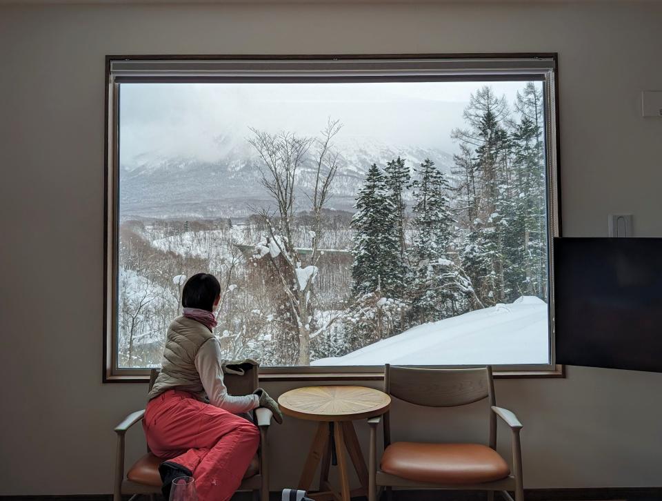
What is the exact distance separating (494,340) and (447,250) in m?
0.61

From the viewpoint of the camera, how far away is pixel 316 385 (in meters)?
2.84

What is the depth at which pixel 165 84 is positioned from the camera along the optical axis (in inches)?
117

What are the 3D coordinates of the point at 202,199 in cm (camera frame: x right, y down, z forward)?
(-78, -31, 296)

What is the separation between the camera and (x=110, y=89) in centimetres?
288

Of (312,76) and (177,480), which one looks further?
(312,76)

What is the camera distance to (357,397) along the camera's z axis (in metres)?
2.60

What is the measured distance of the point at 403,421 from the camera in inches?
110

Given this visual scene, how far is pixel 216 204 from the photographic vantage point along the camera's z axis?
2.96m

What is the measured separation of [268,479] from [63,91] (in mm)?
2468

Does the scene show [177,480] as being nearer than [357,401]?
Yes

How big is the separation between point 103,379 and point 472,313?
2.20 meters

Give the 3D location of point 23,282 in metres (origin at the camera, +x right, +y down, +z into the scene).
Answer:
(-1.80, 0.19, 2.84)

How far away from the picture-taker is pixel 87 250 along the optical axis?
2848 mm

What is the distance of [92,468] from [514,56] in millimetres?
3430

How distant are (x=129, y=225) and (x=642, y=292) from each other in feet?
9.44

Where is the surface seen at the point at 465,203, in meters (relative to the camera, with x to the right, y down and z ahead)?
(0.82, -0.29, 2.95)

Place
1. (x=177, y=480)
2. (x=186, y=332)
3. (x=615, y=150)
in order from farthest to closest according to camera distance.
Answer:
(x=615, y=150) > (x=186, y=332) > (x=177, y=480)

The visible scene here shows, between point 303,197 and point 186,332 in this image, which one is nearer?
point 186,332

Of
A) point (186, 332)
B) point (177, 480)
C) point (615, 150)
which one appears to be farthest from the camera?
point (615, 150)

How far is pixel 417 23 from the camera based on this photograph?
2885mm

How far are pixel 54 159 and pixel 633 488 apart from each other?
388cm

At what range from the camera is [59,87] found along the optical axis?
2.87 m
